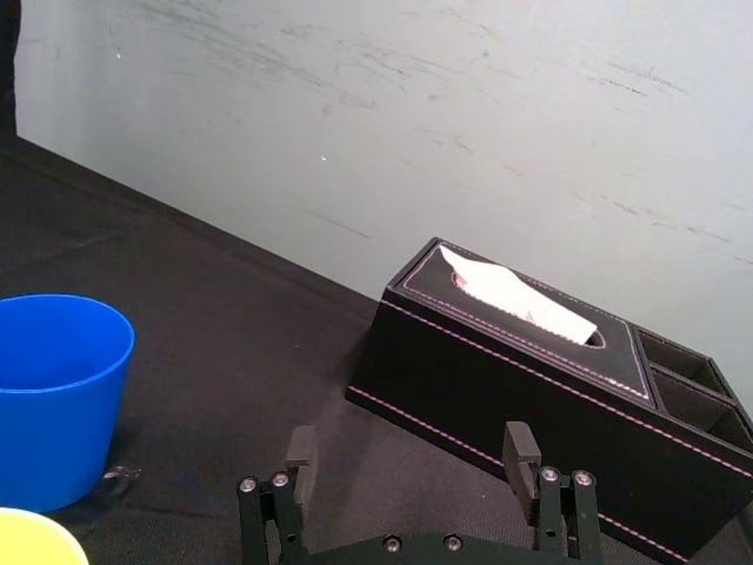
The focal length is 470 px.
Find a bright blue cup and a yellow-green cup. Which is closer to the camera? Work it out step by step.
Bright blue cup: at (66, 346), depth ≈ 22.2 cm
Yellow-green cup: at (32, 540), depth ≈ 12.9 cm
Comparison: 12.9 < 22.2
Answer: yellow-green cup
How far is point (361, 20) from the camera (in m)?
0.626
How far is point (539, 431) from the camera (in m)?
0.287
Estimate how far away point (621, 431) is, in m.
0.267
